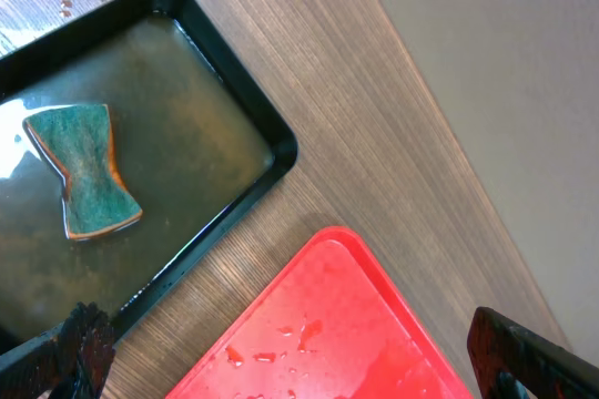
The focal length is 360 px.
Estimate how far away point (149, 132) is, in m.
0.303
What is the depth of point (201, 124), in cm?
32.6
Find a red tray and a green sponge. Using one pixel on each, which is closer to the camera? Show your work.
Red tray: at (327, 339), depth ≈ 37.9 cm
Green sponge: at (71, 129), depth ≈ 24.5 cm
Depths: 24.5 < 37.9
Closer to the camera: green sponge
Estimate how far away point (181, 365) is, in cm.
30.5
